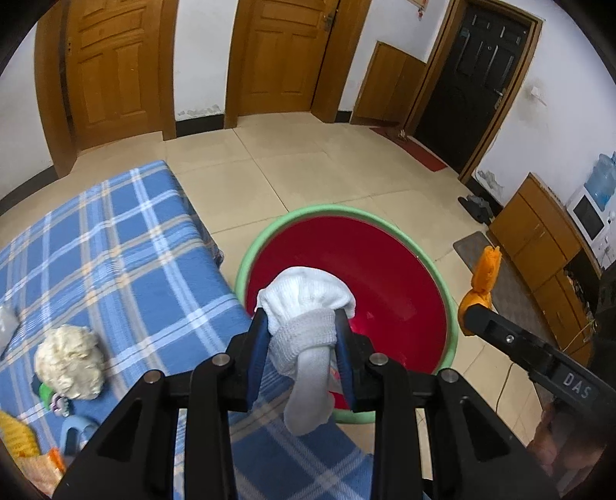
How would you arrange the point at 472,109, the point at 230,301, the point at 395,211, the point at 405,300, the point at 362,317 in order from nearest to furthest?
the point at 230,301 < the point at 405,300 < the point at 362,317 < the point at 395,211 < the point at 472,109

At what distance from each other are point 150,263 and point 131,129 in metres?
1.808

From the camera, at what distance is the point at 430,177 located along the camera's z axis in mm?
1659

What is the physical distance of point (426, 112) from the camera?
1981 mm

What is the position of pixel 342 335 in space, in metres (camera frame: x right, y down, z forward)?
(0.016, 0.035, 0.096)

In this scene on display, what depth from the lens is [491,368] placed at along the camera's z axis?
2.398ft

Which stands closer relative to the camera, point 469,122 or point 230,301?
point 230,301

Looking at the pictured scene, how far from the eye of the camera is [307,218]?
0.919 ft

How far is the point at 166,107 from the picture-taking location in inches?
43.62

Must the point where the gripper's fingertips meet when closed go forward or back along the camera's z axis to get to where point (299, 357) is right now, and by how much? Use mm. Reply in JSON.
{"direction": "back", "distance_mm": 35}

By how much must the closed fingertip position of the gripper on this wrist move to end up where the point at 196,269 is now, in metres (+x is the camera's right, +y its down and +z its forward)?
(-0.091, -0.023, 0.056)

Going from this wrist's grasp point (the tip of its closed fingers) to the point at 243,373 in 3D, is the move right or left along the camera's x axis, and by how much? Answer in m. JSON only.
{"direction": "left", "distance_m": 0.021}

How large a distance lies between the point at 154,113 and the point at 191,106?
340 mm

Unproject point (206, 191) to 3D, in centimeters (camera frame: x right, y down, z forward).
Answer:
(-47.6, -30.5, 105.0)

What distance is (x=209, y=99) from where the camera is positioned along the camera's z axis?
4.066 ft

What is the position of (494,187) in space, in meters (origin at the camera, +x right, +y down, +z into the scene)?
(1.677, -0.597, 1.526)

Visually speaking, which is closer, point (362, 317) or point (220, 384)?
point (220, 384)

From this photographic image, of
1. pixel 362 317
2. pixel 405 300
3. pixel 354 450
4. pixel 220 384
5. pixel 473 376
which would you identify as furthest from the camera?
pixel 473 376

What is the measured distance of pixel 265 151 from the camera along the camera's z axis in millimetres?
1360

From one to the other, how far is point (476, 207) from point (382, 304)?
1.692 metres

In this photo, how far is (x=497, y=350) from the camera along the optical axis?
0.790 m

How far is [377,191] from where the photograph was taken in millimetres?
1318

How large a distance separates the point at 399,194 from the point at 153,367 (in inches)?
58.26

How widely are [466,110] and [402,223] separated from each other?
167.0 centimetres

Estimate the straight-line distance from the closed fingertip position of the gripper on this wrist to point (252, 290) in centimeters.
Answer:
11.7

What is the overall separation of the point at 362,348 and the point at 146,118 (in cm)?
193.0

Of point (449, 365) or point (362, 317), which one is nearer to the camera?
point (449, 365)
